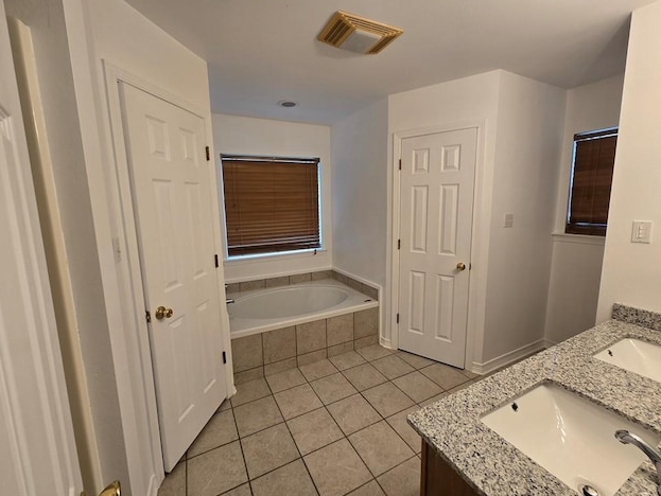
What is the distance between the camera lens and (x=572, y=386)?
98 cm

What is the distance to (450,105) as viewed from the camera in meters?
2.21

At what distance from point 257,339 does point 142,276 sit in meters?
1.19

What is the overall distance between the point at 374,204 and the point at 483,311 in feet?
4.25

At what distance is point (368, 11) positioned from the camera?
4.44 feet

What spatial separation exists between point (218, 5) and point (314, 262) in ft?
8.62

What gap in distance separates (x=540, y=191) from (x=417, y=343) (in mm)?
1638

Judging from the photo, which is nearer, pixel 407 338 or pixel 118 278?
pixel 118 278

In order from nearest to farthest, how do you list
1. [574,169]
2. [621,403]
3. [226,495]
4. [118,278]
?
[621,403]
[118,278]
[226,495]
[574,169]

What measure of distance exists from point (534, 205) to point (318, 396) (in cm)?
227

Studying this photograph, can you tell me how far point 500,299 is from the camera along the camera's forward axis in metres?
2.37

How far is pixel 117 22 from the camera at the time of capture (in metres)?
1.23

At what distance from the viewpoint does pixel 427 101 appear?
2300mm

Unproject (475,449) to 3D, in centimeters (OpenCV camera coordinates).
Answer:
(37, 51, 76)

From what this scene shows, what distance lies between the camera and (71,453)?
53 centimetres

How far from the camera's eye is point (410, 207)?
8.22 feet

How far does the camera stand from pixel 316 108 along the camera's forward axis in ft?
9.06

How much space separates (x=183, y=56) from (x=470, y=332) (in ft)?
8.85

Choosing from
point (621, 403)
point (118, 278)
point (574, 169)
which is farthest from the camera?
point (574, 169)

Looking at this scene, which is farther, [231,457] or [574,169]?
[574,169]

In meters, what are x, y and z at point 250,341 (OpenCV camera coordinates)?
(-0.63, 0.74, 2.34)

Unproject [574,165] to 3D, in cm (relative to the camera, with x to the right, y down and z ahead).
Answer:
(201, -68, 245)

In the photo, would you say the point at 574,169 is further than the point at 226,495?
Yes
